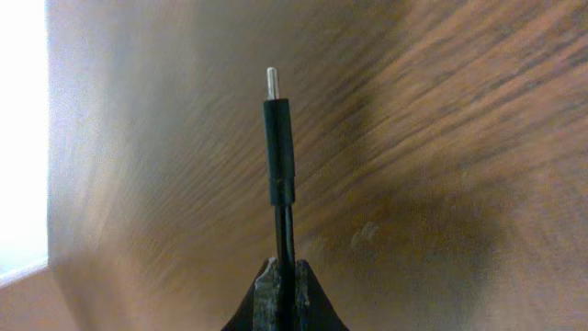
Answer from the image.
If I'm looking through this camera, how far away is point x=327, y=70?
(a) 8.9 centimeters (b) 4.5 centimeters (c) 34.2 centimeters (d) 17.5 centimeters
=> (a) 8.9 centimeters
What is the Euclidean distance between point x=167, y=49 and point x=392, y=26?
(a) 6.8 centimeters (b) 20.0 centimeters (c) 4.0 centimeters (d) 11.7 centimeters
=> (d) 11.7 centimeters
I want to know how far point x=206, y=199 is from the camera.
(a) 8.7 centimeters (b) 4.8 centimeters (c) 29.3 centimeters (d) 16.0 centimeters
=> (d) 16.0 centimeters
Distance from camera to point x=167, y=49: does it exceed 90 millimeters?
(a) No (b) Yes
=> (b) Yes
